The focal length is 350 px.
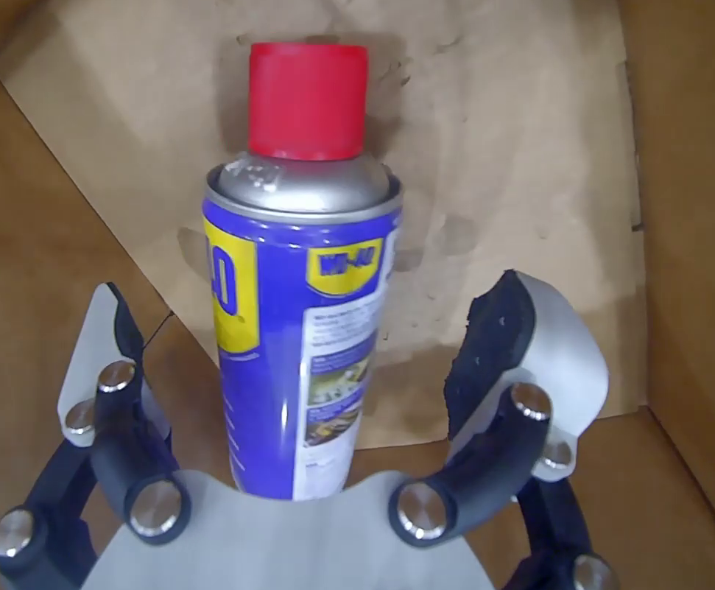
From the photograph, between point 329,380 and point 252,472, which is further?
point 252,472

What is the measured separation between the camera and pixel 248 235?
80mm

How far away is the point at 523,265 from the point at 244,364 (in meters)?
0.12

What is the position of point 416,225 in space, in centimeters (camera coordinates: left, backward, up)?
(-2.5, -15.1, 3.0)

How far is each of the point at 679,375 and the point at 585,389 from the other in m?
0.12

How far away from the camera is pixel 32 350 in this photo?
0.11 meters

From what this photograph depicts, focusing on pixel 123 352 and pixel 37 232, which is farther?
pixel 37 232

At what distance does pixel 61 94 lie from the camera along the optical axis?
120mm

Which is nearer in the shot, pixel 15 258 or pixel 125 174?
pixel 15 258

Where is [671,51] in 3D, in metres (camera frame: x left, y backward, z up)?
(-0.087, -0.093, 0.066)

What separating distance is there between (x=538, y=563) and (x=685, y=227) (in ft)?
0.39

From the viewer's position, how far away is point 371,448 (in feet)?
0.82

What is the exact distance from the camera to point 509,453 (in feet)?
0.23

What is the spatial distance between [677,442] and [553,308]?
165 mm

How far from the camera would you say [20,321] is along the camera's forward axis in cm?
11.1

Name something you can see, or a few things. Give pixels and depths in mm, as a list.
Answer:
- can (295, 305): 90 mm

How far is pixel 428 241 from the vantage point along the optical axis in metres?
0.15

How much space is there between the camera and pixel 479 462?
0.07 metres
